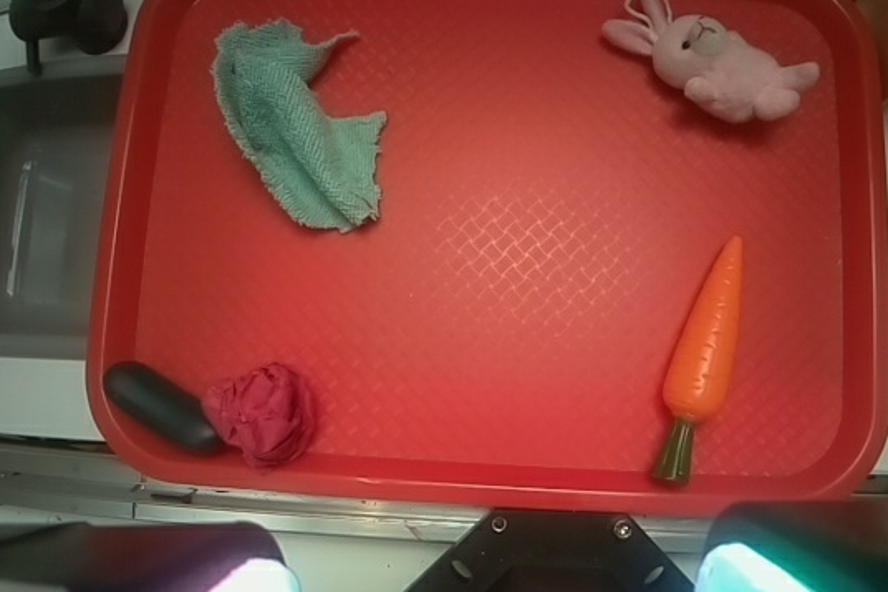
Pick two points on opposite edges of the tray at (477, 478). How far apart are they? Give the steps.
Physical size ≈ 42.0 cm
Edge pixels: (103, 231), (887, 231)
Size in the image = 887 - 103 = 784 px
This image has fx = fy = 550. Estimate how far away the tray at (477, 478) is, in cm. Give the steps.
Distance = focal length × physical size / size in the image = 550 × 42.0 / 784 = 29.5 cm
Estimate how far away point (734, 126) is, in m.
0.295
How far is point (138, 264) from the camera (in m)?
0.296
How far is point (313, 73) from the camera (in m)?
0.297
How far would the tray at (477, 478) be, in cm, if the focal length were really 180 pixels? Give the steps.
Distance = focal length × physical size / size in the image = 180 × 42.0 / 784 = 9.6 cm
